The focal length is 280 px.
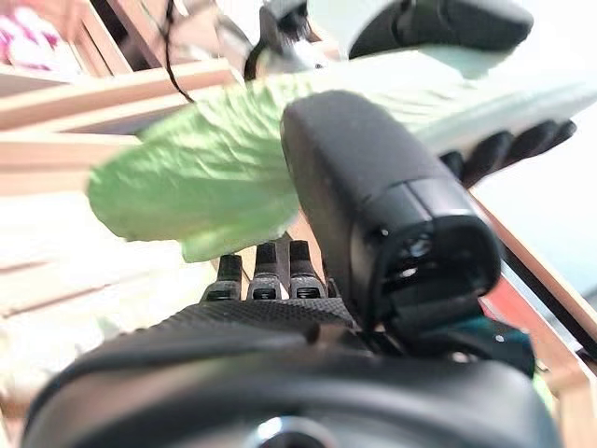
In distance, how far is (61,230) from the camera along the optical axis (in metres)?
0.372

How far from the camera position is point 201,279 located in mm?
430

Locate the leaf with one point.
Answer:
(187, 178)

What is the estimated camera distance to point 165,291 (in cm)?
39.3

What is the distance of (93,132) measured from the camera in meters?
0.442

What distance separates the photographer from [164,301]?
384 mm

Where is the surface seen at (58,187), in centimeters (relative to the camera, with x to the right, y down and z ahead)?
(-33.6, -4.5, 40.3)

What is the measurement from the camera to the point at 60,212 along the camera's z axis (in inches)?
15.12

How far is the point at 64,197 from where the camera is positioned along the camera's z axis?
0.399 m

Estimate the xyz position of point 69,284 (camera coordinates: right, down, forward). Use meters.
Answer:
(-0.269, 0.078, 0.338)

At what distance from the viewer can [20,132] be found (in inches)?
14.83
